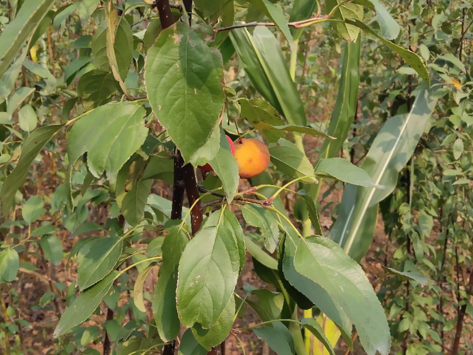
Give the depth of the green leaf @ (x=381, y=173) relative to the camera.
54.4 cm.
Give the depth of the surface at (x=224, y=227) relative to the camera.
23.5 cm.
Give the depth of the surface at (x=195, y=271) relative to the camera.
22.5 cm.
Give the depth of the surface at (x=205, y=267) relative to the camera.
22.6 cm.
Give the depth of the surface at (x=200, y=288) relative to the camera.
22.4 cm.
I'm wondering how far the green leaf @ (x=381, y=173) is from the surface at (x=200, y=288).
Roughly 34.8 cm.
